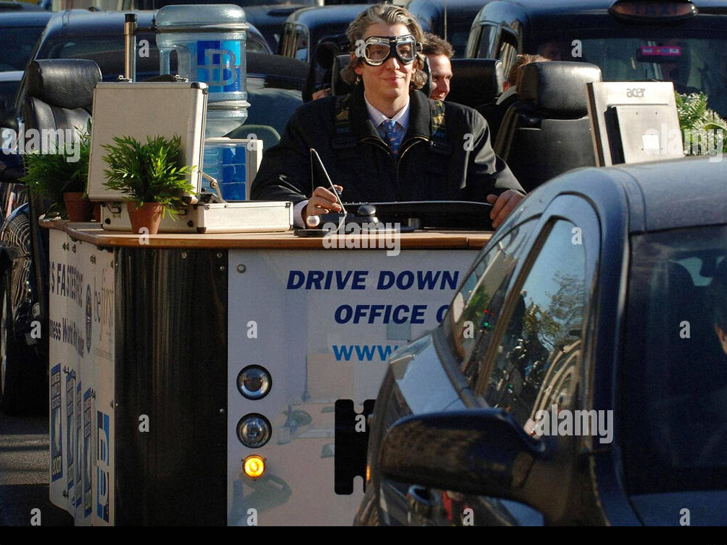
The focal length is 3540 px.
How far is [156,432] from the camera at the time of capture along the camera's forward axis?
1059 cm

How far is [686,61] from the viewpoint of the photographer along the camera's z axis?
22.6m

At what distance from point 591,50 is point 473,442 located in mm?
16814

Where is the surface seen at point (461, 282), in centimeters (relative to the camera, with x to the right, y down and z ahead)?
(25, 3, 882)

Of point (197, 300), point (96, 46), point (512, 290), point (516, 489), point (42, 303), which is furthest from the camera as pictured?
point (96, 46)

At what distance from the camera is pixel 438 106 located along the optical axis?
1360 centimetres

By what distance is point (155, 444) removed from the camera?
1060 cm

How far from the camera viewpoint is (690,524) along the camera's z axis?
562 centimetres

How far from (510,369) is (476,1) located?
25.8 metres

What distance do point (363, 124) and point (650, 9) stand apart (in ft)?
32.5

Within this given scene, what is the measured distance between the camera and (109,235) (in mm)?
10850

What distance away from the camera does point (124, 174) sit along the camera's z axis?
1096 cm

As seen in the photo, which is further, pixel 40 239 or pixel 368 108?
pixel 40 239

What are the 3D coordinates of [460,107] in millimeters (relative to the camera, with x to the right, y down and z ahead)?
(371, -631, 13559)

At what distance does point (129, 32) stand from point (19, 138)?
5.82 metres

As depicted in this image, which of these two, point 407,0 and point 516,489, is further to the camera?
point 407,0

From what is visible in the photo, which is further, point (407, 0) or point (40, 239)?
point (407, 0)

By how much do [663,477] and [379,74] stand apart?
7.65 metres

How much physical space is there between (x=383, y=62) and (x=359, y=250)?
8.59 ft

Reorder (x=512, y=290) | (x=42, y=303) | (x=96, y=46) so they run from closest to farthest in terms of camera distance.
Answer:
(x=512, y=290) < (x=42, y=303) < (x=96, y=46)

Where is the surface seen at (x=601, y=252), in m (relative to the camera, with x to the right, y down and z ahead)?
(0.43, -0.04, 6.39)

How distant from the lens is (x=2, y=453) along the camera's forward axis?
55.0 feet

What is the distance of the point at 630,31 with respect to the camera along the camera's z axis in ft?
75.0
